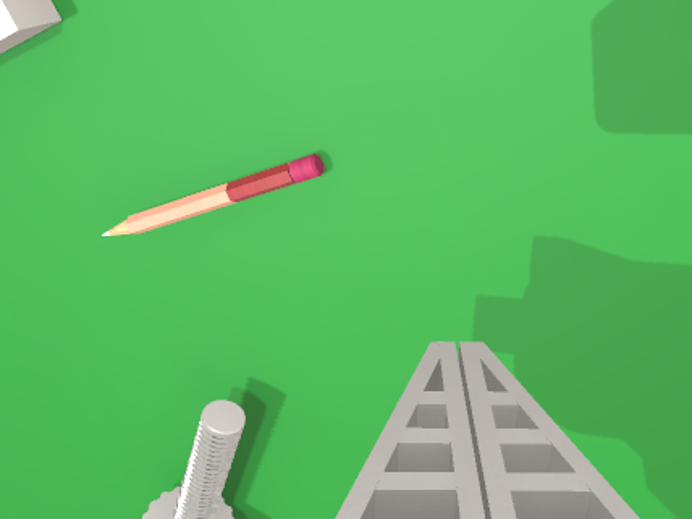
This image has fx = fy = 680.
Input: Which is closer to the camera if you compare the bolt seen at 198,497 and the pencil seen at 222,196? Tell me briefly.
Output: The nearer one is the pencil.
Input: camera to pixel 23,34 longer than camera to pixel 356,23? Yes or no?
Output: Yes
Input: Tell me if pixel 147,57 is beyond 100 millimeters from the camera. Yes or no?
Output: Yes
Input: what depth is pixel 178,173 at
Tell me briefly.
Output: Its depth is about 284 millimeters.
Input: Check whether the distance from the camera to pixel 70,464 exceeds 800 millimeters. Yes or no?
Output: No
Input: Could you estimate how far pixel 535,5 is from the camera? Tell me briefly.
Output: The camera is 206 millimeters from pixel 535,5.
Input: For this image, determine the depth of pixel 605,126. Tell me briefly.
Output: Its depth is about 215 millimeters.
